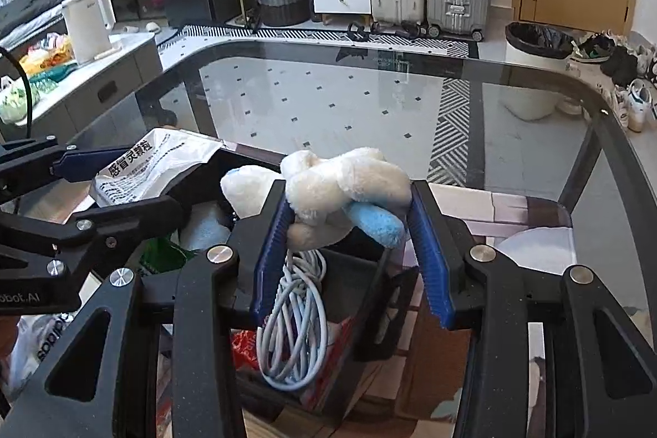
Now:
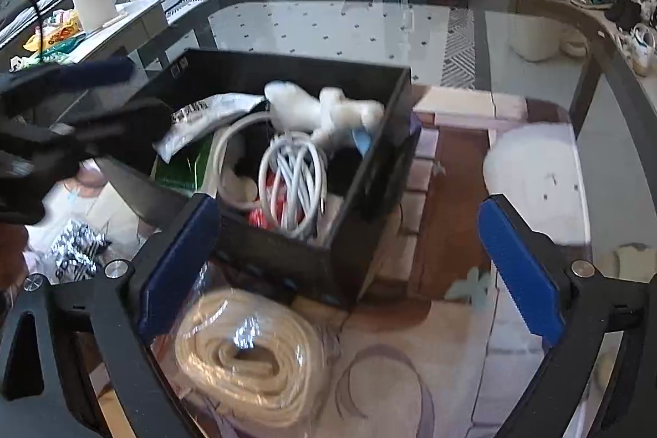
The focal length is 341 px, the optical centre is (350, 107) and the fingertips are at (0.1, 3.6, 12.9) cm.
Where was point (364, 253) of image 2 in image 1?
[354, 380]
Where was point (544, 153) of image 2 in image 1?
[542, 260]
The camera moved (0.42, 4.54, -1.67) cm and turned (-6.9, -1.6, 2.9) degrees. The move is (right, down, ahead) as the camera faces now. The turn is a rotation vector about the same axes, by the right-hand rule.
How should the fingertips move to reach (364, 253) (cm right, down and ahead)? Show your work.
Match in image 1: (354, 380)
Lens distortion: too large to triangulate
Depth by eye ≈ 15.5 cm
Right of the camera ≈ 0.7 cm
Down from the camera ≈ 7.1 cm
From the fingertips = (right, down, depth) - fingertips = (0.7, 7.1, 15.5) - (0.1, 3.6, 12.9) = (0.6, 3.5, 2.6) cm
Between the fingers? no
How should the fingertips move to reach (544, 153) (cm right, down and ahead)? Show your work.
Match in image 1: (542, 260)
Lens distortion: too large to triangulate
Depth by eye ≈ 22.1 cm
Right of the camera ≈ 14.3 cm
Down from the camera ≈ 3.4 cm
From the fingertips = (right, down, depth) - fingertips = (14.3, 3.4, 22.1) - (0.1, 3.6, 12.9) = (14.2, -0.2, 9.2) cm
Between the fingers? no
